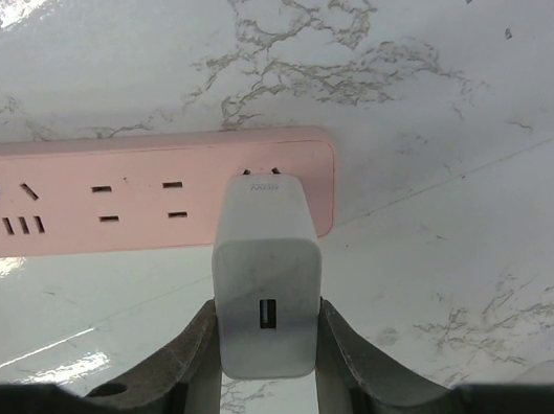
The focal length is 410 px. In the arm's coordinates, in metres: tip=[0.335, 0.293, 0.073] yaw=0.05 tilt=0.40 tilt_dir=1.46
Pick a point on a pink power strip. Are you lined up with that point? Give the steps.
Pink power strip: pixel (148, 192)
Spot straight below the gripper: (270, 308)
Gap right in the picture ≈ -0.046 m
Gap up in the picture ≈ 0.033 m
Picture right, in the arm's axes = (cos(yaw), sin(yaw)) = (cos(0.05), sin(0.05)) = (0.999, 0.050)
Picture up, in the arm's axes = (-sin(yaw), cos(yaw)) = (-0.050, 0.999)
Move = gap right × picture right + gap up × picture up = -0.046 × (0.999, 0.050) + 0.033 × (-0.050, 0.999) = (-0.048, 0.031) m
Goal = tip + move = (0.335, 0.293) + (-0.048, 0.031) = (0.287, 0.324) m
Length of the move = √((-0.048)² + 0.031²) = 0.057 m
Lined up (within 0.02 m)? 0.057 ≥ 0.02, so no
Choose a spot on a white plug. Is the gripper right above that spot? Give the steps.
White plug: pixel (267, 256)
Spot straight below the gripper: (270, 308)
Gap right in the picture ≈ -0.002 m
Gap up in the picture ≈ 0.031 m
Picture right, in the arm's axes = (cos(yaw), sin(yaw)) = (cos(0.05), sin(0.05)) = (0.999, 0.050)
Picture up, in the arm's axes = (-sin(yaw), cos(yaw)) = (-0.050, 0.999)
Move = gap right × picture right + gap up × picture up = -0.002 × (0.999, 0.050) + 0.031 × (-0.050, 0.999) = (-0.004, 0.031) m
Goal = tip + move = (0.335, 0.293) + (-0.004, 0.031) = (0.331, 0.324) m
Length of the move = √((-0.004)² + 0.031²) = 0.031 m
Lined up (within 0.02 m)? 0.031 ≥ 0.02, so no
